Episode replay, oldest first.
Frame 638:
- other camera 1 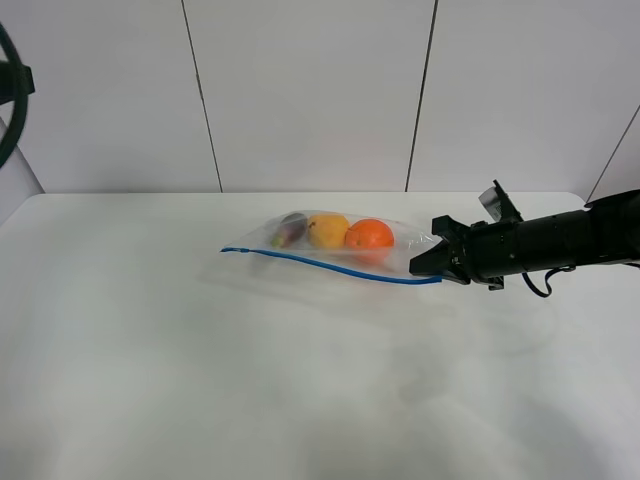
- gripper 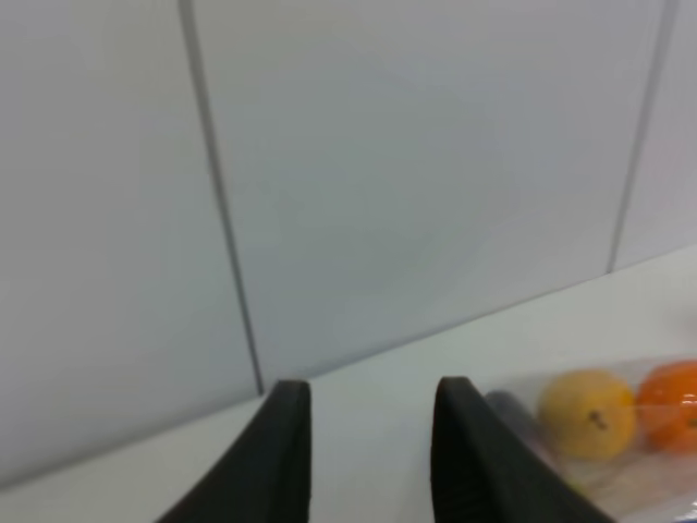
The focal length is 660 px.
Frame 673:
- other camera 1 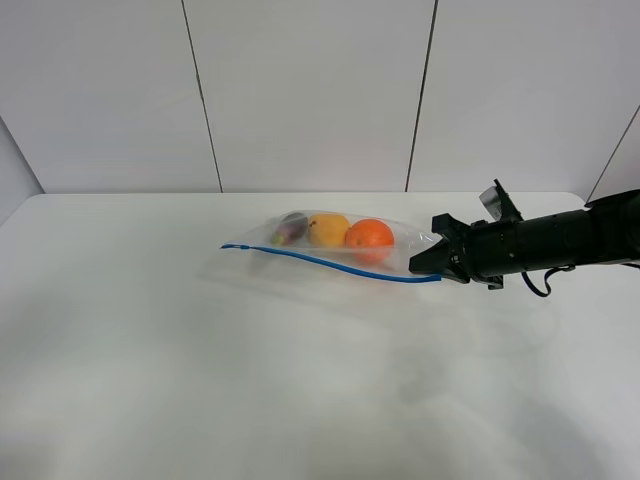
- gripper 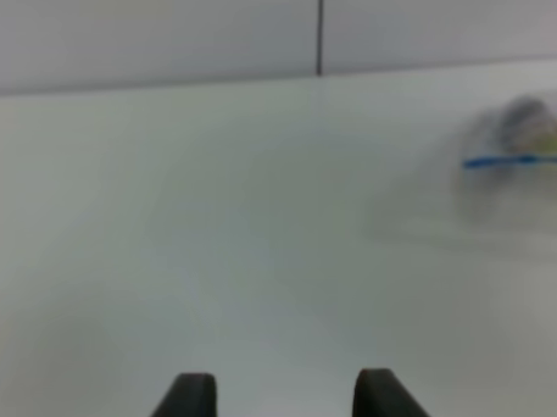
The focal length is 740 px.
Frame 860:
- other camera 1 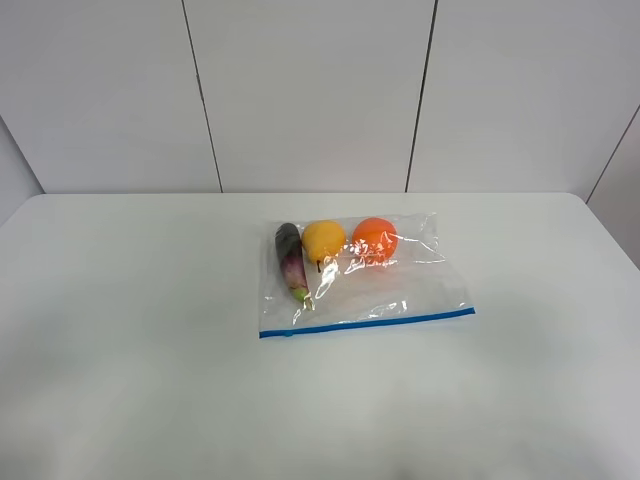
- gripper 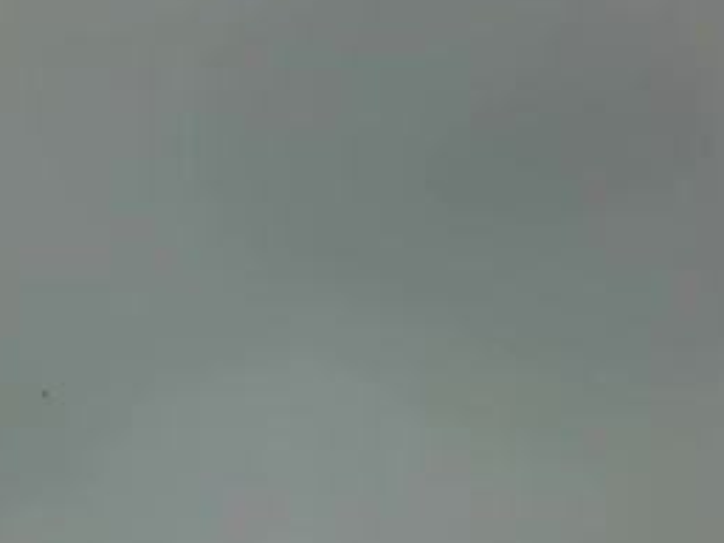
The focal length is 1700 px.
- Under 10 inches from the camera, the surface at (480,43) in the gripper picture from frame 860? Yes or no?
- No
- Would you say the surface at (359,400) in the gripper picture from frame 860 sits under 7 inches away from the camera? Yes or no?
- No
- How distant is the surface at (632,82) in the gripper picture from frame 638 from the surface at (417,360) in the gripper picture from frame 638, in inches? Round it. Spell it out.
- Eleven inches
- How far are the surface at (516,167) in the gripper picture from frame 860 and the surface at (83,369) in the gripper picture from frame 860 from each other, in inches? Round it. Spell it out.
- Five inches
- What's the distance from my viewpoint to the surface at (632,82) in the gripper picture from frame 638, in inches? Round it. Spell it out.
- Twenty inches
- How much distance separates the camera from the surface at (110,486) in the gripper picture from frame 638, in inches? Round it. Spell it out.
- Nineteen inches
